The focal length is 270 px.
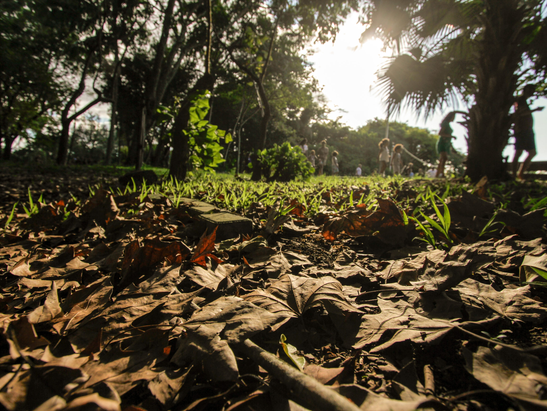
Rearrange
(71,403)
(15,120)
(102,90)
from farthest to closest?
(102,90) → (15,120) → (71,403)

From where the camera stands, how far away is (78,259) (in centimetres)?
119

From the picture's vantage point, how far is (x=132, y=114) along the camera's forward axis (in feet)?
70.0

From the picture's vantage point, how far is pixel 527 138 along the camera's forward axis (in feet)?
19.4

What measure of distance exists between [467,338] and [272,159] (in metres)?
6.15

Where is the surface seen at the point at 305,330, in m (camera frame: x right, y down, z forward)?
(0.09, 0.36, 0.77)

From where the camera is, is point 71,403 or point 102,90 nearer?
point 71,403

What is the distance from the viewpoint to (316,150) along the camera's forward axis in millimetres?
33914

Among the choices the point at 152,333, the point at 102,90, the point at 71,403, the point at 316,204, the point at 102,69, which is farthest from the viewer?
the point at 102,90

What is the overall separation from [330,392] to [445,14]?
6719 millimetres

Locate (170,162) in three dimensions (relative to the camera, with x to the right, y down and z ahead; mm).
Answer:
(-1653, -696, 4317)

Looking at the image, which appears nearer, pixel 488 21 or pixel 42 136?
pixel 488 21

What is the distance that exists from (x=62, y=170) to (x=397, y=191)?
7605mm

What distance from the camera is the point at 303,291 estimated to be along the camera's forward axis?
881mm

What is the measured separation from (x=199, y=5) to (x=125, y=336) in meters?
12.7

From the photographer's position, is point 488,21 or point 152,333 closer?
point 152,333

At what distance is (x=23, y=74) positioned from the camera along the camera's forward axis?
1478 cm

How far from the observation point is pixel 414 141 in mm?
44849

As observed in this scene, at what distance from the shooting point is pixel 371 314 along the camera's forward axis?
0.80m

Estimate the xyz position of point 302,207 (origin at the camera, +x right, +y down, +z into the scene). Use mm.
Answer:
(223, 17, 2062)

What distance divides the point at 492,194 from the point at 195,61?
18.3m

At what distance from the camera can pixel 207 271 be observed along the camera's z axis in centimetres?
104

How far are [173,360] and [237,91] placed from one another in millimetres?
16816
